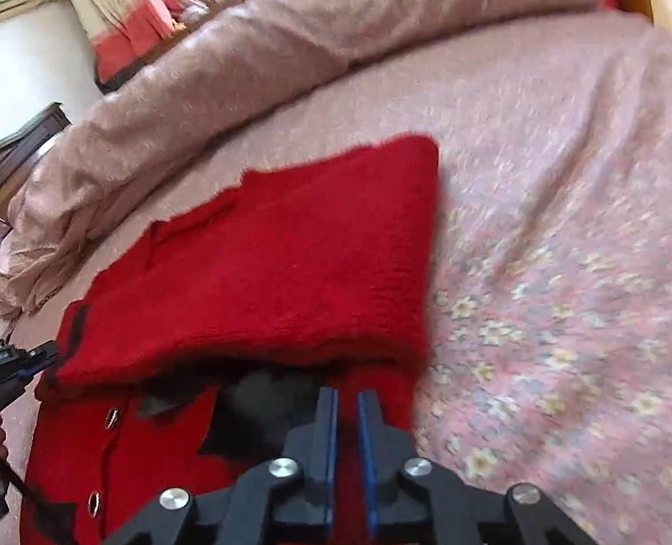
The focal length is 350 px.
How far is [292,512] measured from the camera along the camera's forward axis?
2.48 inches

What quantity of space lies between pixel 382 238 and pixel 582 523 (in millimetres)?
147

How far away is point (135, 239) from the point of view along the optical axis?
422 mm

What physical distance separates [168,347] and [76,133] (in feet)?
1.61

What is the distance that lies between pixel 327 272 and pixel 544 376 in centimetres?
10.5

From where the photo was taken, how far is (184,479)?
14.7 cm

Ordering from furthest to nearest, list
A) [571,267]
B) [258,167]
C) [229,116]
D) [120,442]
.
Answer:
[229,116] → [258,167] → [120,442] → [571,267]

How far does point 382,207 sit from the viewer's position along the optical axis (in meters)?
0.18

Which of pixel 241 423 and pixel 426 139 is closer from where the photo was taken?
pixel 241 423

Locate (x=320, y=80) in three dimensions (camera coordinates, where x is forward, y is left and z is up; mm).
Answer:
(413, 21, 256)

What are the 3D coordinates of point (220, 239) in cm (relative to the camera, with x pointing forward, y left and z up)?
(24.5, 8.4, 2.5)

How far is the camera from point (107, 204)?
0.47 metres

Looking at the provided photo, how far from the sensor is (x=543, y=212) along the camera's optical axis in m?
0.16

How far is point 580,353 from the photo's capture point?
0.362 ft

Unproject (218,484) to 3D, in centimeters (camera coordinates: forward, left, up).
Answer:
(13.6, 5.6, -9.8)

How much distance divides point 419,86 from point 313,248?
238mm

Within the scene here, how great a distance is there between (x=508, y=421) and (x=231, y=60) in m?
0.46

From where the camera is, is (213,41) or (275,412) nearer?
(275,412)

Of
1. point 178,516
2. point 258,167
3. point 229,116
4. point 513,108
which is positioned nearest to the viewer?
point 178,516

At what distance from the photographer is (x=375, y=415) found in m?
0.10

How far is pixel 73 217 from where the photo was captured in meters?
0.46

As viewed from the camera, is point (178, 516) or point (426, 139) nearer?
point (178, 516)

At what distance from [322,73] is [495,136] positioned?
28.0cm
